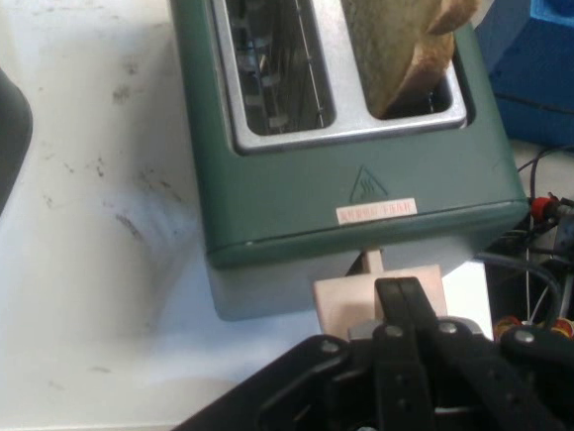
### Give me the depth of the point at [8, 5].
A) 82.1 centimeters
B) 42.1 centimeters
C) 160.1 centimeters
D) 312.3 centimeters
B) 42.1 centimeters

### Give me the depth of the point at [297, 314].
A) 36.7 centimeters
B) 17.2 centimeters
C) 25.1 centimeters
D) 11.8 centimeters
A) 36.7 centimeters

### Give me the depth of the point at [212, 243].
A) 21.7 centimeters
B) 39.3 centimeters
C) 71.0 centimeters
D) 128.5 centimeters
A) 21.7 centimeters

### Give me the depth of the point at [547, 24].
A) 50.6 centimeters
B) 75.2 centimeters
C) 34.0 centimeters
B) 75.2 centimeters

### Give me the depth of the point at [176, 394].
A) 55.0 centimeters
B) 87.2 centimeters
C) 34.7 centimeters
C) 34.7 centimeters

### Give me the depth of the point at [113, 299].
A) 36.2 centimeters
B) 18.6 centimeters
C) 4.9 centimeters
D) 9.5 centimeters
A) 36.2 centimeters

